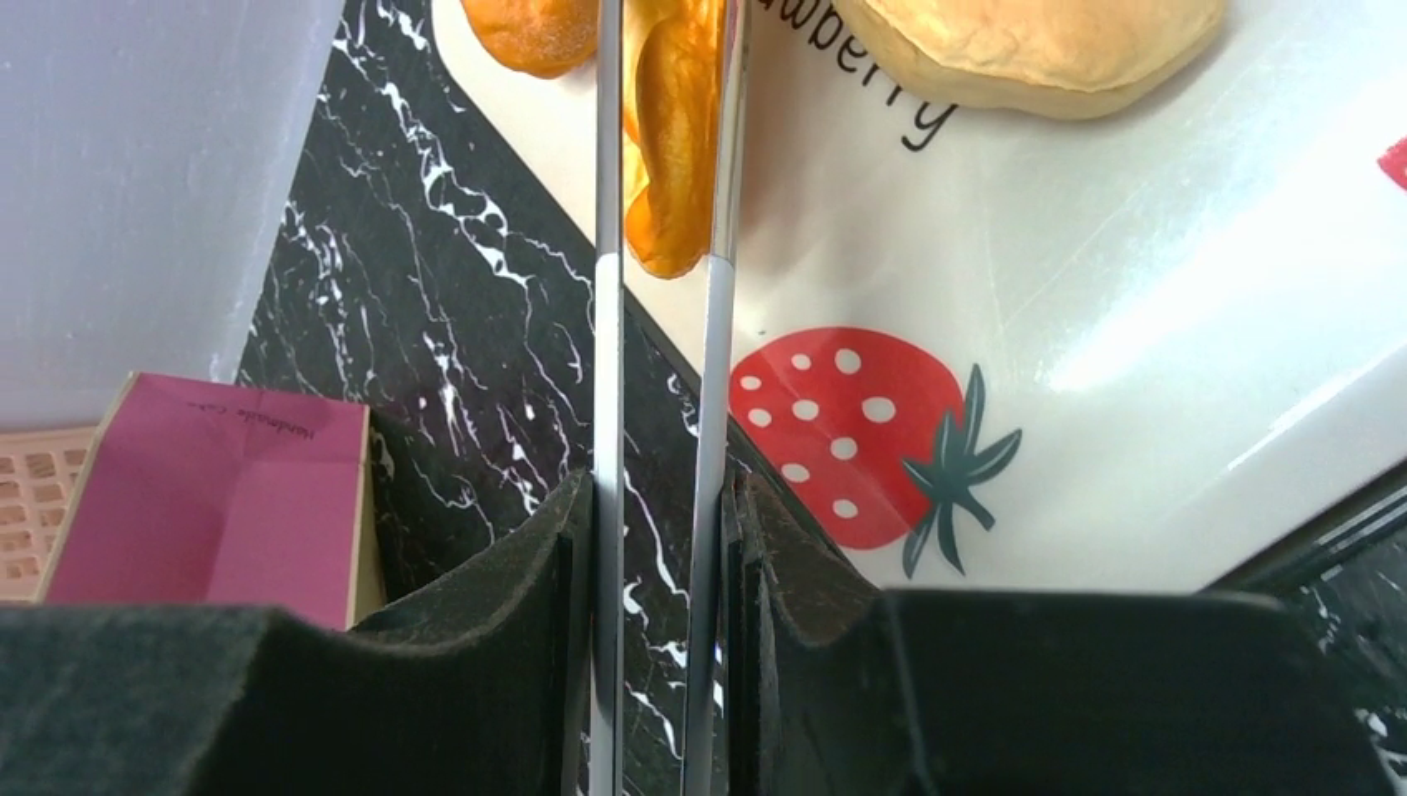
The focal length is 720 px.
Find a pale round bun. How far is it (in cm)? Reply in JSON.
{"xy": [1029, 42], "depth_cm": 14.0}
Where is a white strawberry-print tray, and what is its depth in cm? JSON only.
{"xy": [1129, 332], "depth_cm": 16.0}
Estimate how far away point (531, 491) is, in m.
0.317
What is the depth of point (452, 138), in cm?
33.0
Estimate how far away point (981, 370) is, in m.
0.182
